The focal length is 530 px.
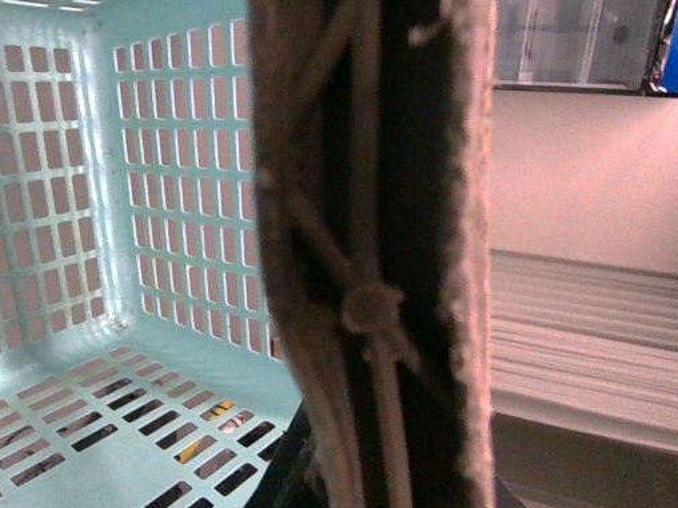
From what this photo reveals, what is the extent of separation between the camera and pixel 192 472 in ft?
0.837

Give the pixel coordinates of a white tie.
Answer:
(371, 311)

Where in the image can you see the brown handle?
(371,203)

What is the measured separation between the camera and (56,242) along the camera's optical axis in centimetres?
31.8

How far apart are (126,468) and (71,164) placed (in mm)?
182

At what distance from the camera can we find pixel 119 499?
24.0cm

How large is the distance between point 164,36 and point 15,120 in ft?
0.315

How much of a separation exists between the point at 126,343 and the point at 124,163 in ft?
0.399

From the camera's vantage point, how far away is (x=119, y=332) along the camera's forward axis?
0.358m

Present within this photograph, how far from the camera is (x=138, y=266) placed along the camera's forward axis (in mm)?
348

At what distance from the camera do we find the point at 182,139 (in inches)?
11.75

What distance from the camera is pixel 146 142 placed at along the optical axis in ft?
1.025

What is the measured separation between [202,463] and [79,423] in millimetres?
77

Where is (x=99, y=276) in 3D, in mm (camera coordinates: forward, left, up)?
(346, 159, -15)

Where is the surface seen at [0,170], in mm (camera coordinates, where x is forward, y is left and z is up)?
(283, 186, 46)

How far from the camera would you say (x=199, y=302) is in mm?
327
